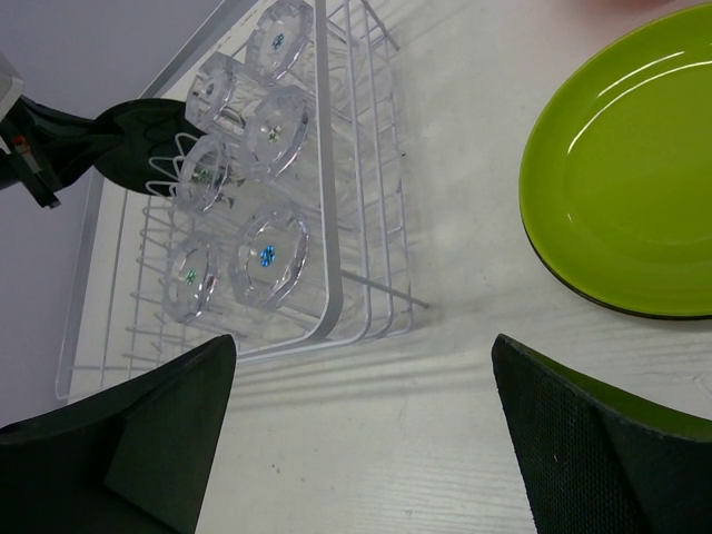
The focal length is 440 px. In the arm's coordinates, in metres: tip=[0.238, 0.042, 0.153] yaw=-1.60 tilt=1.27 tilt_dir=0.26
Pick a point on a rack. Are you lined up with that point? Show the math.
Rack: at (335, 267)
Where the gripper would land, going straight down: (526, 356)
Gap right in the image ≈ -0.043 m
Gap up in the image ≈ 0.037 m
Image right, in the arm's axes = (cos(yaw), sin(yaw)) = (cos(-1.60), sin(-1.60)) = (-0.029, -1.000)
Image up, in the arm's axes = (-sin(yaw), cos(yaw)) = (1.000, -0.029)
Move = gap right × image right + gap up × image up = -0.043 × (-0.029, -1.000) + 0.037 × (1.000, -0.029) = (0.038, 0.042) m
New position = tip + move = (0.238, 0.042) + (0.038, 0.042) = (0.276, 0.084) m
Distance to move = √(0.038² + 0.042²) = 0.057 m
Lined up (within 0.02 m)? 0.057 ≥ 0.02, so no
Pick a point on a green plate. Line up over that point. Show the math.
Green plate: at (623, 167)
Where the gripper would land, going straight down: (526, 356)
Gap right in the image ≈ 0.065 m
Gap up in the image ≈ 0.093 m
Image right, in the arm's axes = (cos(yaw), sin(yaw)) = (cos(-1.60), sin(-1.60)) = (-0.029, -1.000)
Image up, in the arm's axes = (-sin(yaw), cos(yaw)) = (1.000, -0.029)
Move = gap right × image right + gap up × image up = 0.065 × (-0.029, -1.000) + 0.093 × (1.000, -0.029) = (0.091, -0.068) m
New position = tip + move = (0.238, 0.042) + (0.091, -0.068) = (0.329, -0.026) m
Distance to move = √(0.091² + (-0.068)²) = 0.114 m
Lined up before moving (within 0.02 m)? 0.114 ≥ 0.02, so no
